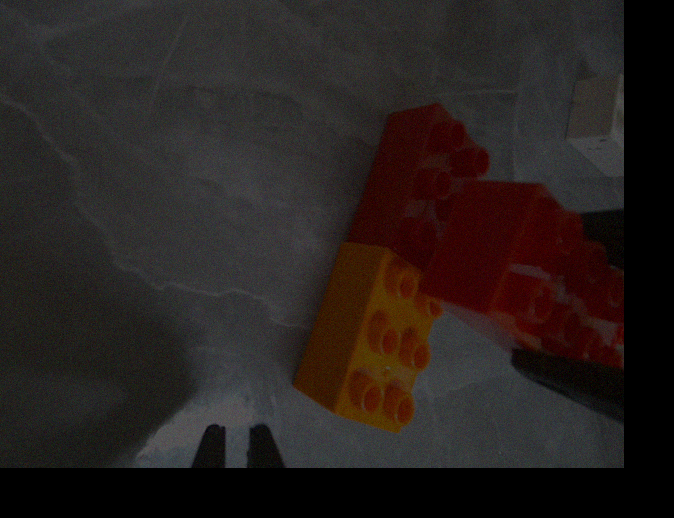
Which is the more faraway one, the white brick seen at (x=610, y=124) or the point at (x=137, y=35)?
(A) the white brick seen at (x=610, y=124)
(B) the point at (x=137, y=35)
(A)
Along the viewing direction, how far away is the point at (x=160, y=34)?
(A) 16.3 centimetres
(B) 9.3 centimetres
(B)
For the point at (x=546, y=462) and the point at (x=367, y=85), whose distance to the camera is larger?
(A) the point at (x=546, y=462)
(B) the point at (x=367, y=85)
(A)
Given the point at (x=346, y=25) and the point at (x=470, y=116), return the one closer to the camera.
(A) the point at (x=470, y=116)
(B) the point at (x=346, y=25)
(B)
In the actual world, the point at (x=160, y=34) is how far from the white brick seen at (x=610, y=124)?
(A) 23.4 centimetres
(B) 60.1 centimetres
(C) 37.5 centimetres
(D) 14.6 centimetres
(A)
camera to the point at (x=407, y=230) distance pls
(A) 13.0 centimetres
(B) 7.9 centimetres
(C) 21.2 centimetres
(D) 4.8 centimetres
(A)
